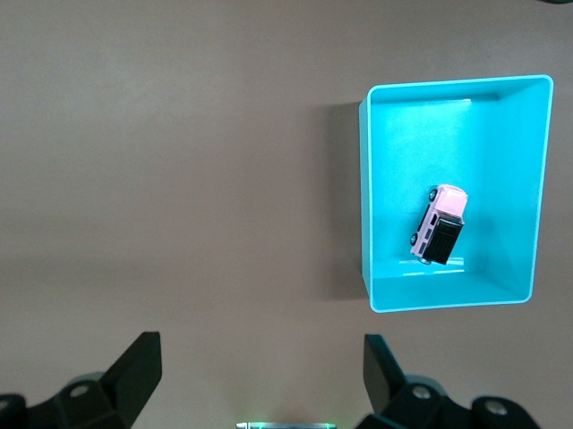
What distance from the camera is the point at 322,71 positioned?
53.4 centimetres

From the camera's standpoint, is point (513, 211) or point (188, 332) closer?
point (513, 211)

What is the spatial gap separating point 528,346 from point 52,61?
0.949 m

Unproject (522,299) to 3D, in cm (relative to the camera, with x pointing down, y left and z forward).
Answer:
(12.5, -34.8, 51.1)

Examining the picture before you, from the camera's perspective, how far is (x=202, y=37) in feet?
1.712

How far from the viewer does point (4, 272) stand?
59.9cm

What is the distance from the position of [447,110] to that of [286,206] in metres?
0.300

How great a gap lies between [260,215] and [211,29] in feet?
0.976

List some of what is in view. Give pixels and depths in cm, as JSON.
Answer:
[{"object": "bin", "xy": [365, 197], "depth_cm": 52.7}, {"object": "jeep", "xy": [439, 225], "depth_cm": 53.7}]

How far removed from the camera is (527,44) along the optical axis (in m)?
0.527

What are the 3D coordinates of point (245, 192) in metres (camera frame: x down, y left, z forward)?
(-0.039, 0.071, 0.573)

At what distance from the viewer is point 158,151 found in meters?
0.558

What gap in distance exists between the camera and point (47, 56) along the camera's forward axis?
20.70 inches

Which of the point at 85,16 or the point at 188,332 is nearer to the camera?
the point at 85,16

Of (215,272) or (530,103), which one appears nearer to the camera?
(530,103)

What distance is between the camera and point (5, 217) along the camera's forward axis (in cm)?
57.8

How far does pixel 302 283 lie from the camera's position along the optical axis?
60.9 centimetres

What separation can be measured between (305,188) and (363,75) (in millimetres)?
197
